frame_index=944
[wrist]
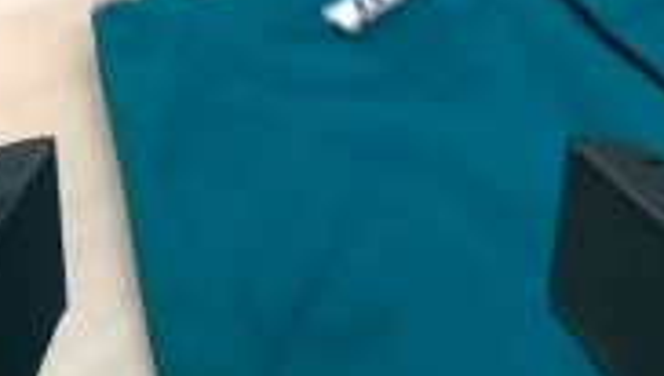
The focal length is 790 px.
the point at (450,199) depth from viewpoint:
22.1 cm.
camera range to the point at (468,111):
24.1 cm.
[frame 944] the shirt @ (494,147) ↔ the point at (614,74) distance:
5.4 cm.
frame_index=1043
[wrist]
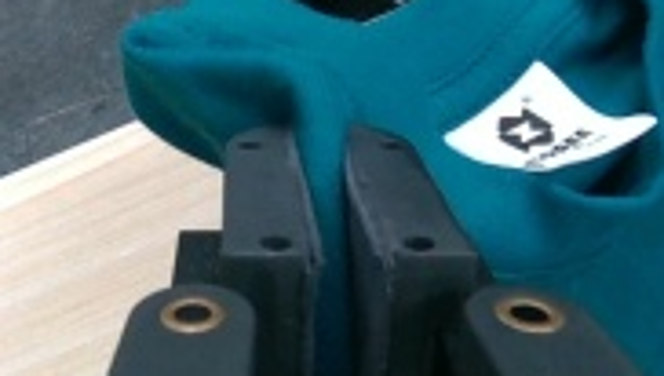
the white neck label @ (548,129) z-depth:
15.0 cm.
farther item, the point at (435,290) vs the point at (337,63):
The point at (337,63).
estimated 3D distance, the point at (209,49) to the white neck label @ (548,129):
6.5 cm.
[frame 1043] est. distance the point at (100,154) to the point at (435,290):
28.1 cm.
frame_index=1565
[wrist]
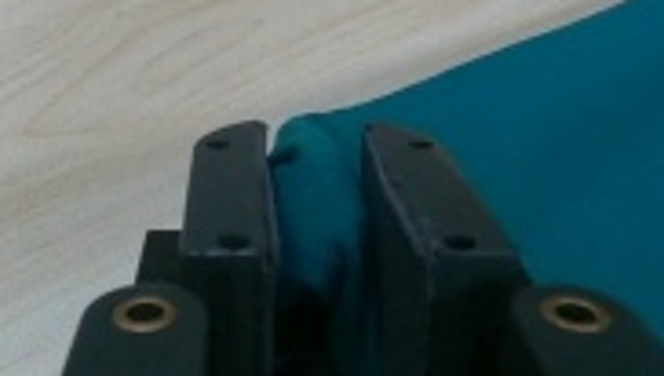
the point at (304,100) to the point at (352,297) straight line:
9.4 cm.
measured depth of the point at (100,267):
15.9 cm.
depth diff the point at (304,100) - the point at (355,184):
7.0 cm.
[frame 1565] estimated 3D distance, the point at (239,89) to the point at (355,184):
7.7 cm.
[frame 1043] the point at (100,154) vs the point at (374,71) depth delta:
18.5 cm.
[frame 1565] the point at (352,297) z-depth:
9.9 cm.
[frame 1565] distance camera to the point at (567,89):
19.5 cm.
